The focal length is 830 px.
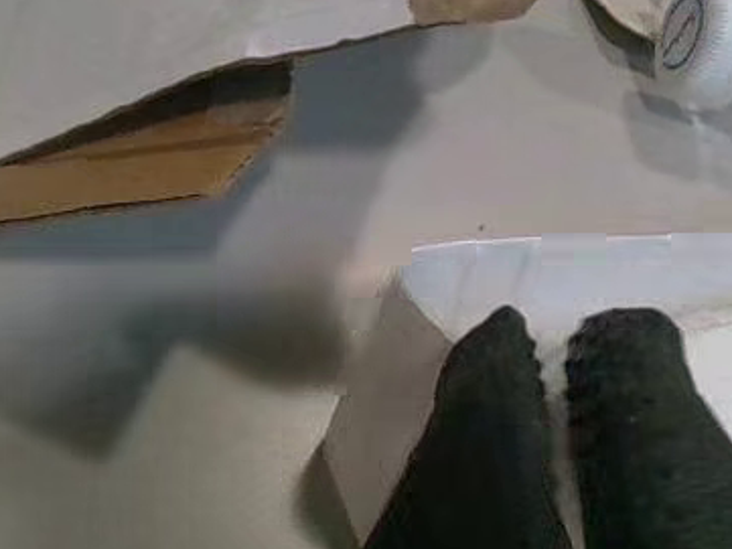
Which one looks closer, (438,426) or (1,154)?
(438,426)

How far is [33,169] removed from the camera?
0.382 ft

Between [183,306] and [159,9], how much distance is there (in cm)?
4.9

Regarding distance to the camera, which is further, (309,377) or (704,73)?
(704,73)

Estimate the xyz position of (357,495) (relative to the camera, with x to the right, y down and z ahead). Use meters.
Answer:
(-0.001, 0.030, 0.112)

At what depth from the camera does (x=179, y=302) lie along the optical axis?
12.6 cm

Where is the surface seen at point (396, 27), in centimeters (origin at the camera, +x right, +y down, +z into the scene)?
(0.4, -3.0, 10.2)

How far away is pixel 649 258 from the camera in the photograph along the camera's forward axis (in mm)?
137

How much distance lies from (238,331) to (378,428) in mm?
26

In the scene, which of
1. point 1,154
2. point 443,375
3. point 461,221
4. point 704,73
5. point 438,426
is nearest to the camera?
point 438,426

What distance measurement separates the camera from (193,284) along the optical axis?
0.421 ft

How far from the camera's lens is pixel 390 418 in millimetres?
114

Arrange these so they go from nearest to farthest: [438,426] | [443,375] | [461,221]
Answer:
[438,426] < [443,375] < [461,221]

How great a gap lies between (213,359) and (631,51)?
14.6cm

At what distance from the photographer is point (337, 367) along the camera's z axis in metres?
0.125

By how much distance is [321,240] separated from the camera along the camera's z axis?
0.140 metres

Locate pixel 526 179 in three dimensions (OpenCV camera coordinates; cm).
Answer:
(3.3, -1.9, 16.7)

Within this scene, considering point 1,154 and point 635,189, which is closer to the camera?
point 1,154

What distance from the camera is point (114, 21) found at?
14.3cm

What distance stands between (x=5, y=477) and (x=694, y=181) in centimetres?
14.9

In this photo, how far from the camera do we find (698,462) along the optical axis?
0.207ft

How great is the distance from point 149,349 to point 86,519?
0.083 ft
